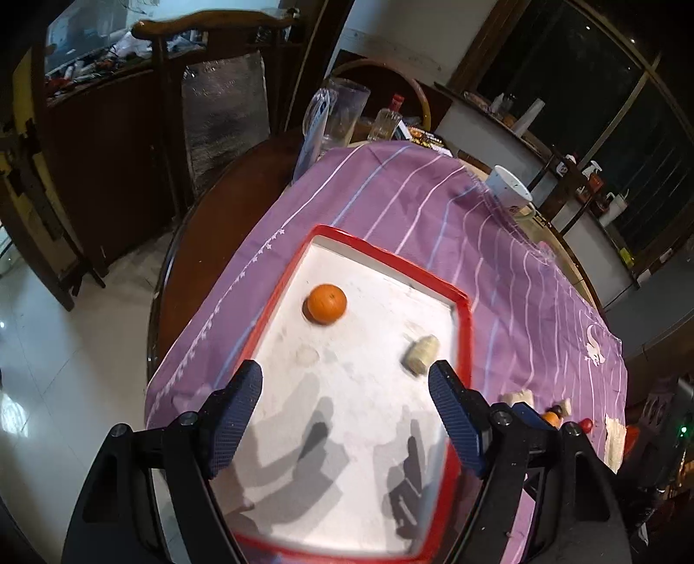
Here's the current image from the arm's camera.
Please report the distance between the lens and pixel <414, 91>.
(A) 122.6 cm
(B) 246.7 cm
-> A
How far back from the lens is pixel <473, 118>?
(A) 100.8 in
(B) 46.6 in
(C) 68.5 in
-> B
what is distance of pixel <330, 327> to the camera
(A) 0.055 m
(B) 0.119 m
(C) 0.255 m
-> C
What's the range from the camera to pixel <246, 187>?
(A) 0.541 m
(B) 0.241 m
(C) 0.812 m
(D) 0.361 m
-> D
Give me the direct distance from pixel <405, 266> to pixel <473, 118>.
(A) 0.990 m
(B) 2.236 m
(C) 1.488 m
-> C
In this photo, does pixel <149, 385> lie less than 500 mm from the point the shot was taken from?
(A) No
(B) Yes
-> B
